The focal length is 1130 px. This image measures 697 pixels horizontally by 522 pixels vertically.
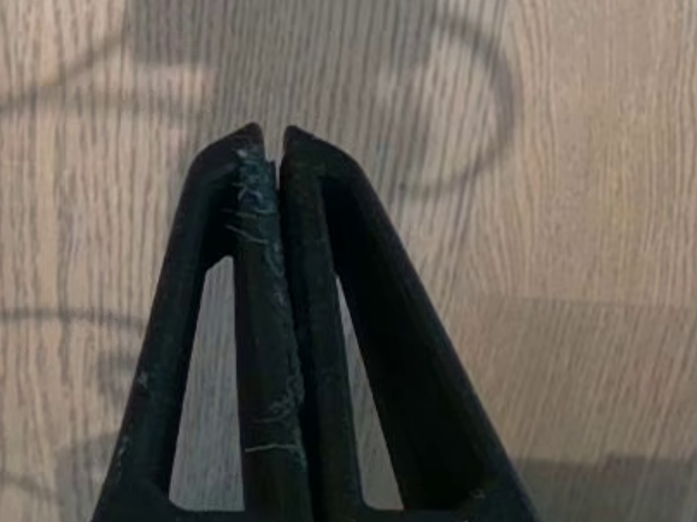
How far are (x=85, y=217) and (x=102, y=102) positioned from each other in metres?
0.055

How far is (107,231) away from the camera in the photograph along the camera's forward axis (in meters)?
0.501

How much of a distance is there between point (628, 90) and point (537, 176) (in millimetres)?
52

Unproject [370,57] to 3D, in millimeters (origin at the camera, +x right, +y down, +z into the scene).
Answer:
(7, -86, 481)

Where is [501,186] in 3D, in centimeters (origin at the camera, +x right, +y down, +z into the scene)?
(6.4, -3.3, 51.3)

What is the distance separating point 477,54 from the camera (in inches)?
19.15

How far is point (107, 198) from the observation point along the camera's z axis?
49.5 cm

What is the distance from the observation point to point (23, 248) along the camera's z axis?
0.500 meters

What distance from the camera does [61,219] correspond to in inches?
19.54

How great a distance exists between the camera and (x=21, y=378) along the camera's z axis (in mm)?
528

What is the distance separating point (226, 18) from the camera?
0.467 m

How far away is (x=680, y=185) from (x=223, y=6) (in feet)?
0.708

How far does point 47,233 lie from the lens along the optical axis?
19.61 inches

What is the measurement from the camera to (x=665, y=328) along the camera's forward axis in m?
0.552

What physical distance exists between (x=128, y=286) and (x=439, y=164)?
15.0 cm

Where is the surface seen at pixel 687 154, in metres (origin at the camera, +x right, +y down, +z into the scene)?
(0.143, -0.047, 0.516)
